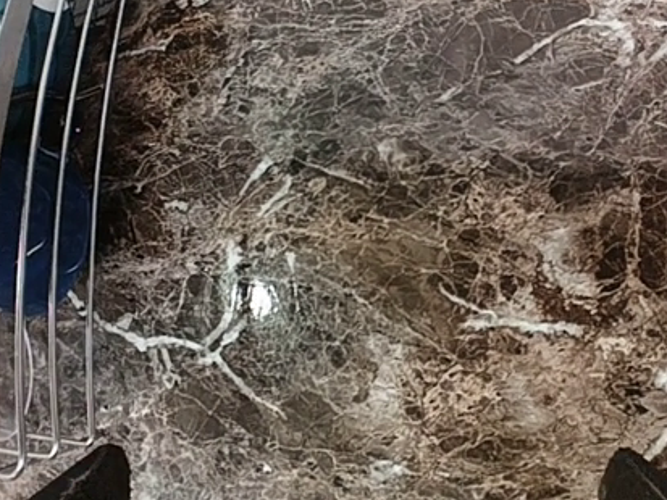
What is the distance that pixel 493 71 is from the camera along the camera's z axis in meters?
0.231

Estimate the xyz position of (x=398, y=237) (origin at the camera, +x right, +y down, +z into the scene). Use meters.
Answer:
(0.027, -0.005, 0.234)

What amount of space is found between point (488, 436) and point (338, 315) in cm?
8.1

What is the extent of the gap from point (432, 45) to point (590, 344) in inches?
5.95

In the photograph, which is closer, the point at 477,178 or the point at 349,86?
the point at 477,178

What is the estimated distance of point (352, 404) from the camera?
22.9 cm

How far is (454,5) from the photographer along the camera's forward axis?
9.57 inches

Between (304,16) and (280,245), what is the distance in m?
0.123

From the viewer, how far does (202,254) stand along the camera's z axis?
270mm

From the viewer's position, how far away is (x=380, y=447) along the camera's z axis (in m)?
0.221

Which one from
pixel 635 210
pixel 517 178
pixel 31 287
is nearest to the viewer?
pixel 635 210

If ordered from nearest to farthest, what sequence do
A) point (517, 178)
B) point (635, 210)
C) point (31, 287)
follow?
point (635, 210) < point (517, 178) < point (31, 287)

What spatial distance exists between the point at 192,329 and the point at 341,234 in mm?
88

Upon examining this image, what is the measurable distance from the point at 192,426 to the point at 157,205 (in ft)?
0.382

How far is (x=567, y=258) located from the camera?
20.6 cm

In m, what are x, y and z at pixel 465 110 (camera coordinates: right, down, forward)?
(0.058, -0.061, 0.233)

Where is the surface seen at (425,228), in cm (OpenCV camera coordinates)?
(3.9, -0.9, 23.1)

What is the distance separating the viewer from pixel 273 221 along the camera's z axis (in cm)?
25.8

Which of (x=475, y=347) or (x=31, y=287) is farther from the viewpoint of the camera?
(x=31, y=287)

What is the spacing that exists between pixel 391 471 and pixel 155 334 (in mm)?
136

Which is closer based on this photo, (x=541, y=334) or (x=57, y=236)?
(x=541, y=334)

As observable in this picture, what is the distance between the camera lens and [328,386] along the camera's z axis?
0.234m

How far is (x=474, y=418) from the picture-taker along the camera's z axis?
20.9 cm
